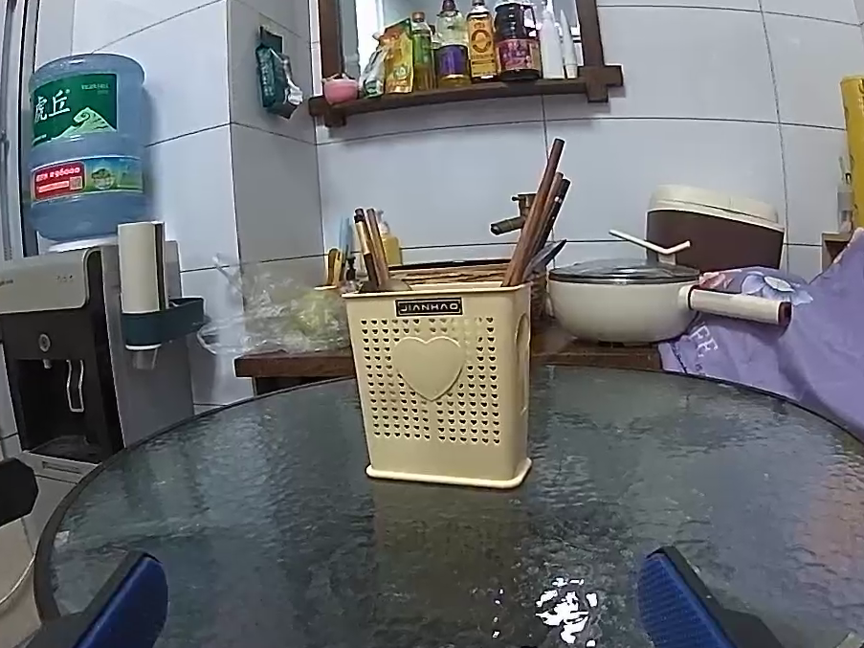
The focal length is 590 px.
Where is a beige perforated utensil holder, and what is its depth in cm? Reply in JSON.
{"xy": [439, 358], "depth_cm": 44.9}
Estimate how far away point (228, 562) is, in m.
0.373
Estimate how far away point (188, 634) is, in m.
0.291
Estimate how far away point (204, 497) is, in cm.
48.4
